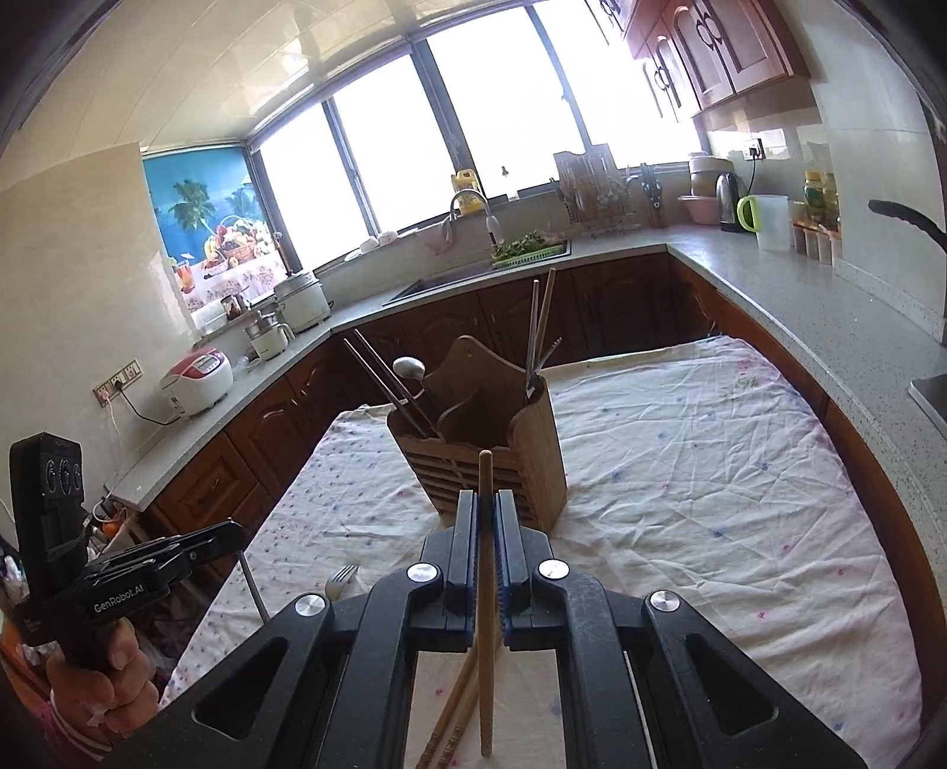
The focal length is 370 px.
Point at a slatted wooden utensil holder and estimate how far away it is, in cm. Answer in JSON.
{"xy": [472, 396], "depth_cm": 34.3}
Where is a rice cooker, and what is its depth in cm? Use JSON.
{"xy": [199, 380], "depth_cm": 104.2}
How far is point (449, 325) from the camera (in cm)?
140.0
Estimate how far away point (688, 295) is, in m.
0.942
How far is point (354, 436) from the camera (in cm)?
64.5
